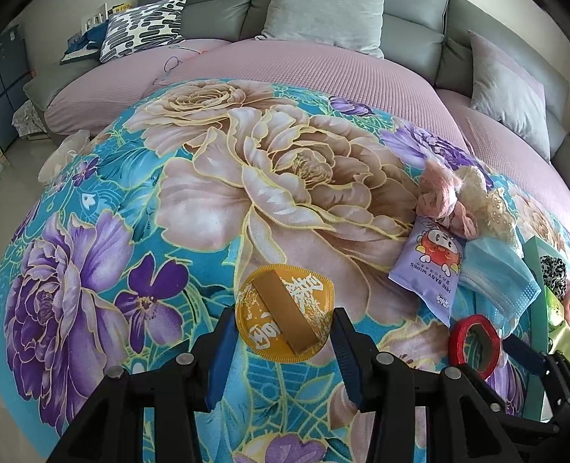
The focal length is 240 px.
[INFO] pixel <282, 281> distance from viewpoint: 11.8cm.
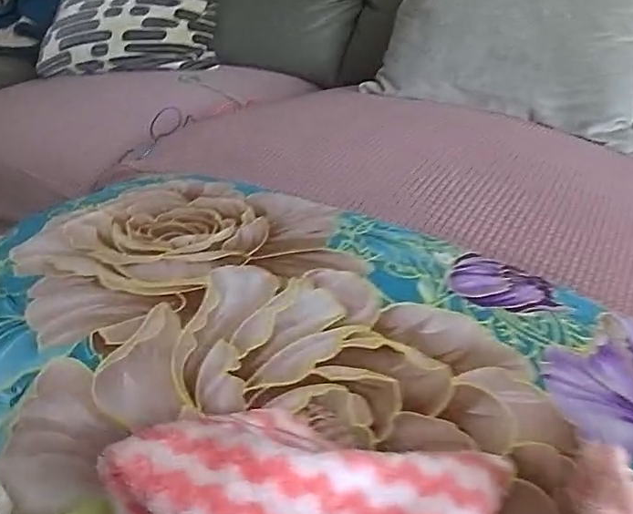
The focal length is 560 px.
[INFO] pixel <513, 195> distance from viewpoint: 49.1cm.
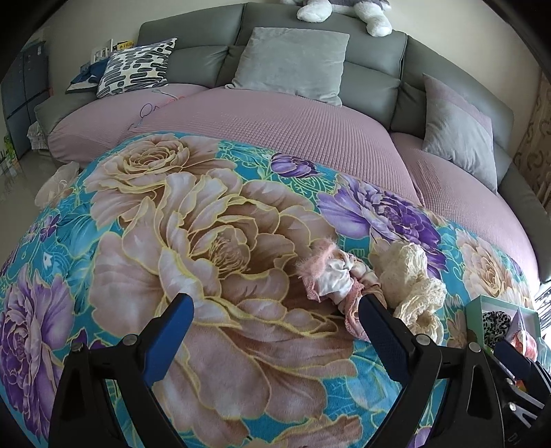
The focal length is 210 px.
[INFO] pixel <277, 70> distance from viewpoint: 55.5cm.
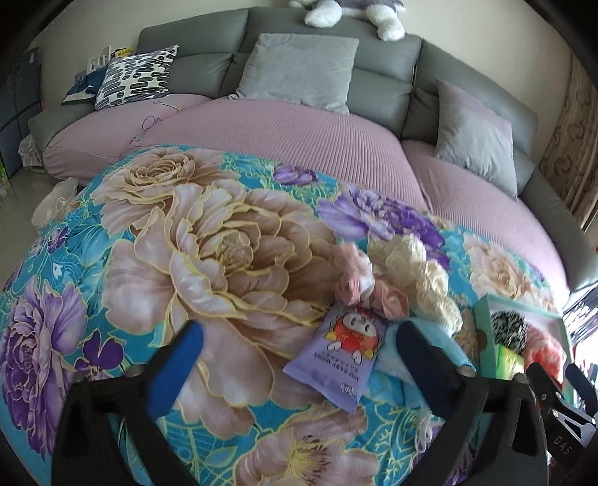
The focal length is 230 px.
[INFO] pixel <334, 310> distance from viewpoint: 20.1cm.
